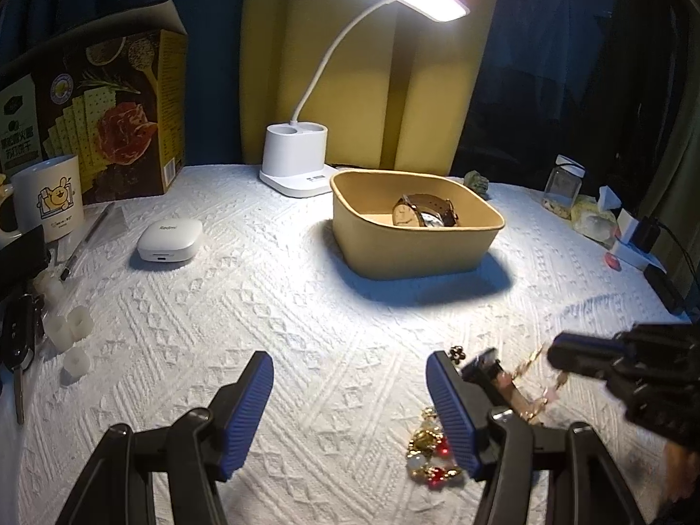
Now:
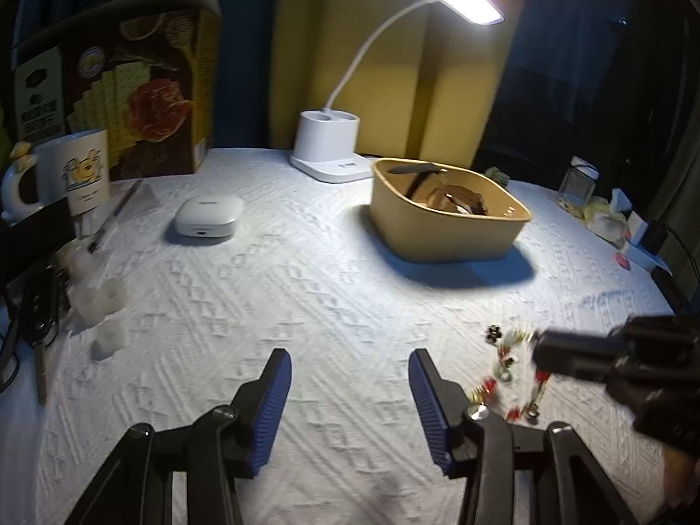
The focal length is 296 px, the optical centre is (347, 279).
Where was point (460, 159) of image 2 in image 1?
[437, 164]
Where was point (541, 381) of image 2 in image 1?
moved
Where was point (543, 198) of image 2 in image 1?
[527, 199]
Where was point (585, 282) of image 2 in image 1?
[570, 288]
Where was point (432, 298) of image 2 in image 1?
[390, 318]
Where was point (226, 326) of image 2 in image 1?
[177, 352]
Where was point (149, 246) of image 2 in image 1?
[115, 272]
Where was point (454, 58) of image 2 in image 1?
[426, 61]
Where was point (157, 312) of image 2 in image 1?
[117, 339]
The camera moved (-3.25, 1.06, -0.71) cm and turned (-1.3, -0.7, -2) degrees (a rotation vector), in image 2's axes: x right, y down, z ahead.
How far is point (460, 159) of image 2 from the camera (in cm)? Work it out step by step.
Same point in image 1: (437, 164)
Lens distortion: too large to triangulate
Estimated depth ~ 48.1 cm
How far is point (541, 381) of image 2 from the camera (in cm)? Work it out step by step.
Same point in image 1: it moved, so can't triangulate
Estimated depth ~ 12.8 cm
